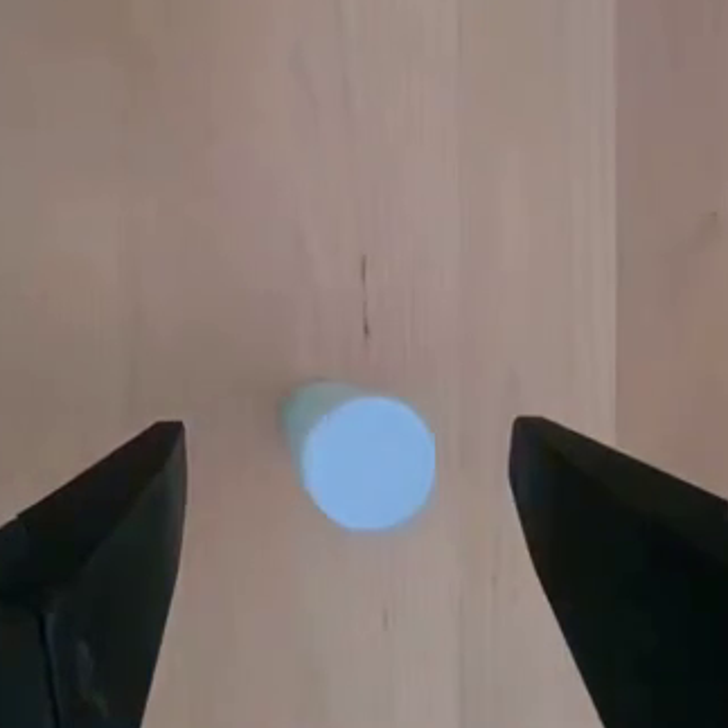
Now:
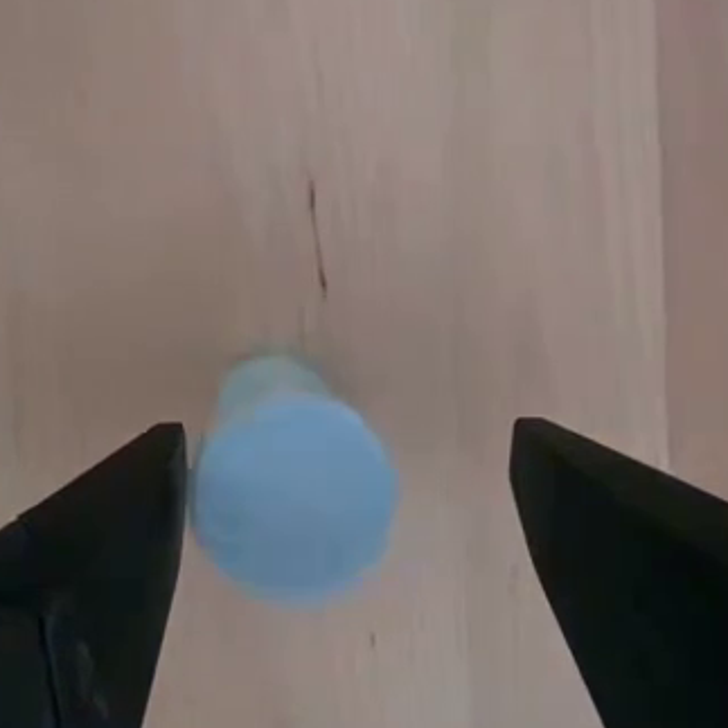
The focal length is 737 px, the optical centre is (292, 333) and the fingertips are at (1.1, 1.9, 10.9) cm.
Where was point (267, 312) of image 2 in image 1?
[324, 349]
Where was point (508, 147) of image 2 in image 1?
[506, 242]
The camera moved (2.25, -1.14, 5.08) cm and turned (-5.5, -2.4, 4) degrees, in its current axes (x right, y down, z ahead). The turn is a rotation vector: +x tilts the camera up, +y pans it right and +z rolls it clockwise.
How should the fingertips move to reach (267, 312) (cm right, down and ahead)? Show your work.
Match in image 1: (324, 349)
Lens distortion: small
Corrected for the turn = (324, 349) rotated by (5.5, 2.4, -4) degrees = (354, 275)
Parallax in x = 354 - 267 = 87 px
Pixels from centre = 354 - 292 = 62 px
Depth = (focal length * move right - pixels from centre * move ahead) / parallax = (737 * 2.25 - 62 * 5.08) / 87 = (1658.25 - 314.96) / 87 = 1343.29 / 87 = 15.4 cm
Right of the camera = (x - centre x) * depth / focal length = (267 - 292) * 15.4 / 737 = -0.5 cm
Down from the camera = (y - centre y) * depth / focal length = (312 - 333) * 15.4 / 737 = -0.4 cm
From the fingertips = (right, down, depth) - fingertips = (-0.5, -0.4, 15.4) - (1.1, 1.9, 10.9) = (-1.6, -2.3, 4.5) cm
Between the fingers? no
